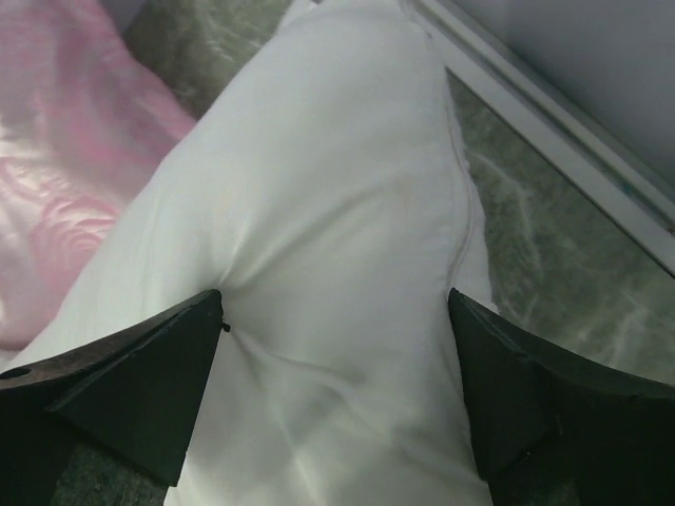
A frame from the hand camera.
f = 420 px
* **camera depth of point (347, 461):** 13.1 centimeters
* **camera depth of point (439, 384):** 13.4 centimeters
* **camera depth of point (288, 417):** 14.1 centimeters
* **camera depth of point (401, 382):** 13.5 centimeters
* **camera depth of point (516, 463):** 8.8 centimeters
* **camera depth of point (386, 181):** 15.9 centimeters
